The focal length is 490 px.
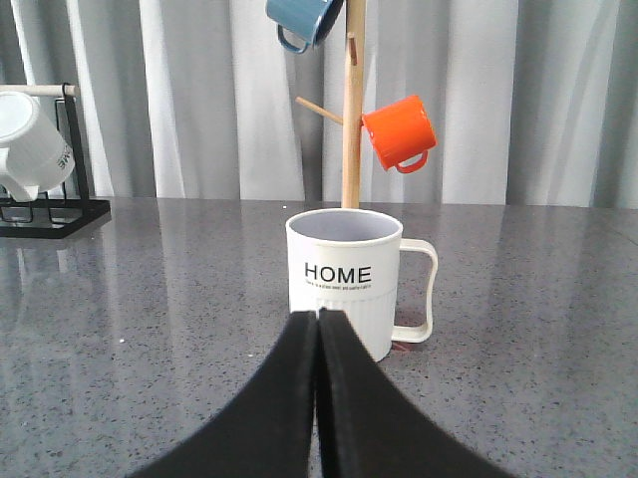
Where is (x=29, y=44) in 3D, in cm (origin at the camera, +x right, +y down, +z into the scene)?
(-41.2, -26.4, 71.3)

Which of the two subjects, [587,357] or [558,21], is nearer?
[587,357]

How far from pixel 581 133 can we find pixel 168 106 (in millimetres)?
592

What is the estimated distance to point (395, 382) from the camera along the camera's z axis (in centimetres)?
33.2

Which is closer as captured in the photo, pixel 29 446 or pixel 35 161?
pixel 29 446

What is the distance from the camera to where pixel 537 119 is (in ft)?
2.312

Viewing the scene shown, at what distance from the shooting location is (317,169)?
78.1cm

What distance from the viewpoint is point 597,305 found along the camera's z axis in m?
0.440

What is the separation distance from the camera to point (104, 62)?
0.735 metres

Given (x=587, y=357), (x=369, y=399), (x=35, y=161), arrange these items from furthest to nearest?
(x=35, y=161), (x=587, y=357), (x=369, y=399)

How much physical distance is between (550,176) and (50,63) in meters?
0.763

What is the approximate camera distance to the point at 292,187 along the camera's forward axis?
76.9 cm

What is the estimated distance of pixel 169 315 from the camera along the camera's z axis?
424 millimetres

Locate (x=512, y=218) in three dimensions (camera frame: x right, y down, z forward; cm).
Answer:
(27.1, -1.2, 68.0)

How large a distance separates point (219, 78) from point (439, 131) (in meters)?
0.341

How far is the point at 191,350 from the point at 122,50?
555 millimetres

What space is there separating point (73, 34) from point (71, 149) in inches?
7.62

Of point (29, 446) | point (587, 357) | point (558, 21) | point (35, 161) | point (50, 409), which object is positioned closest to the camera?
point (29, 446)

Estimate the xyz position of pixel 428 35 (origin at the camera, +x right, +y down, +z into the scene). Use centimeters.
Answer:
(15.9, -27.2, 70.0)

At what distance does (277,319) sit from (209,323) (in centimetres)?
5.6

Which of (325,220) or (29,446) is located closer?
(29,446)

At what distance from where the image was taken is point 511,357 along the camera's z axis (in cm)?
36.2

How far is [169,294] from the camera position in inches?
18.16
